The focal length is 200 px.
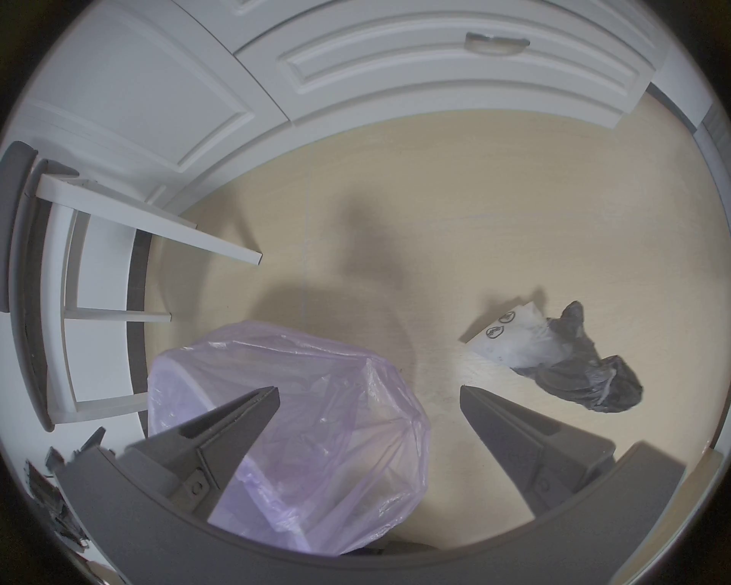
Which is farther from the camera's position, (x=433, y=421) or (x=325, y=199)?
(x=325, y=199)

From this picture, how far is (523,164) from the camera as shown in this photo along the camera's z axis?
10.02 inches

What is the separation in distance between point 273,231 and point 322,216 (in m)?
0.123

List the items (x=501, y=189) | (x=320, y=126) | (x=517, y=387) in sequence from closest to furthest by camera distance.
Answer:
(x=517, y=387) → (x=501, y=189) → (x=320, y=126)

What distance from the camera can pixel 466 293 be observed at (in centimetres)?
27.5

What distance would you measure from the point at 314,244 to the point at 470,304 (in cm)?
28.5

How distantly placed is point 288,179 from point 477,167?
0.393 m

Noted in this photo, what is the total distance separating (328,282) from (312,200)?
0.177 meters

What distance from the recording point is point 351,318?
1.069 feet

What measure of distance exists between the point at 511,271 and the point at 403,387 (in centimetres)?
24.3

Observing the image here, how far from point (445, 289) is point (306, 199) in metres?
0.319

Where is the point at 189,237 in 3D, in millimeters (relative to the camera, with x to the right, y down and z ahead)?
(-277, -88, 240)

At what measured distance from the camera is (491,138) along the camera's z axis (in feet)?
0.898

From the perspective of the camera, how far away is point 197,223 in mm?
504

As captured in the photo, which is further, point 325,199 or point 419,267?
point 325,199

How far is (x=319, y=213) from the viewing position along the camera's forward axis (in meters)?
0.362

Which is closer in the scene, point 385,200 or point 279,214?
point 385,200

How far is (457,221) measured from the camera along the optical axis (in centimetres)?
28.6

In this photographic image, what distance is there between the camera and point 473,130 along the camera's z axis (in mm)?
284

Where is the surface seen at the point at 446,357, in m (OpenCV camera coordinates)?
(0.122, 0.097, 0.276)

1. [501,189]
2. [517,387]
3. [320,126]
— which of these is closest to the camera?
[517,387]

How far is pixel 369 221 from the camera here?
1.083 ft

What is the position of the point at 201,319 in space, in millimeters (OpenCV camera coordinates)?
(-454, 74, 449)
